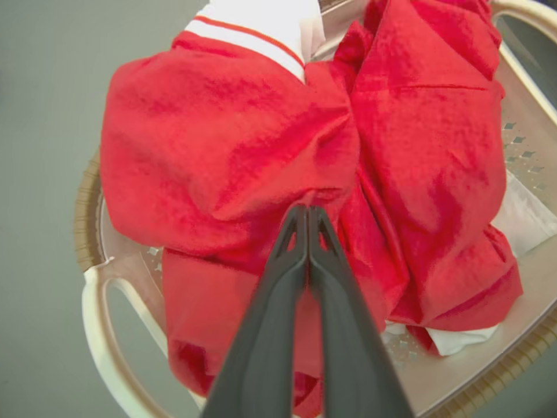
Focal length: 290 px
Input: How far off is the spot at pixel (140, 294) from the spot at pixel (483, 277)? I need it in inches.
Output: 7.9 inches
Input: How far back from the spot at pixel (127, 390) is the spot at pixel (483, 277) along the optical axis? I need it in inches.
Output: 1.2 inches
Input: Determine the distance from the spot at pixel (47, 267) to the spot at pixel (473, 393). I need it in inches.
Output: 16.0 inches
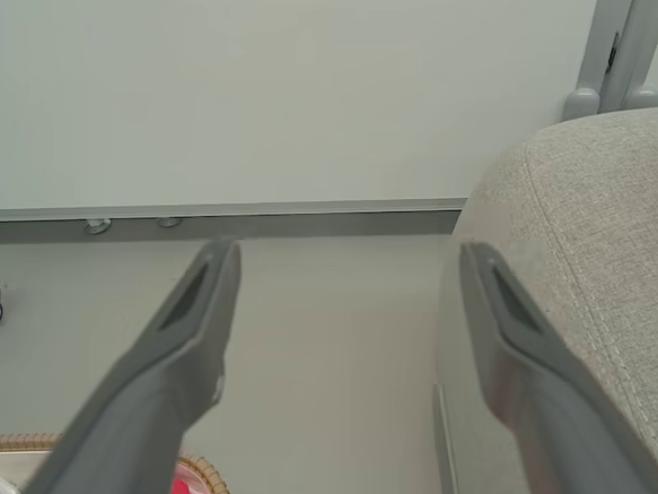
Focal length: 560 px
Input: How far off is the spot at pixel (409, 288) from the spot at pixel (427, 19)? I need it in inches.
Output: 13.0 inches
Input: How far back from the spot at pixel (604, 284) is the spot at pixel (449, 202) along the optical axis? I need it in inches.
Output: 18.6 inches
Input: Determine the distance from the spot at pixel (297, 486) to the spot at pixel (449, 202). I need it in inches.
Output: 15.8 inches
